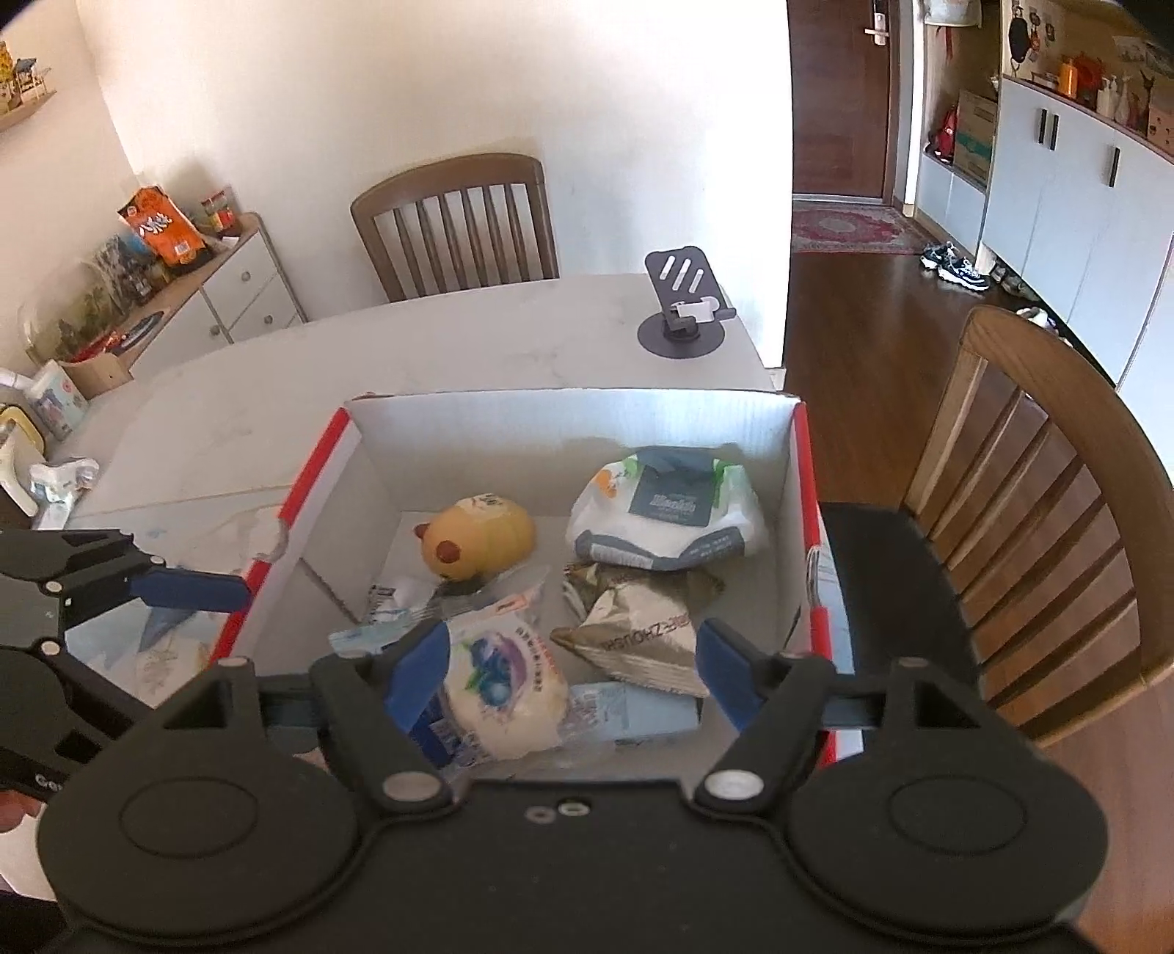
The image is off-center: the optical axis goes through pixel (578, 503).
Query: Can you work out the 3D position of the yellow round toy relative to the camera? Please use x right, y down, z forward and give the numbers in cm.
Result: -5.4, 2.1, 30.5
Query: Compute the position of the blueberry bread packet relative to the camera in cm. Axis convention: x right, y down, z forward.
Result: -3.0, 8.6, 23.5
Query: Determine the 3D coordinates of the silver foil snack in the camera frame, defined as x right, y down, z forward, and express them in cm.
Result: 3.2, 6.3, 26.1
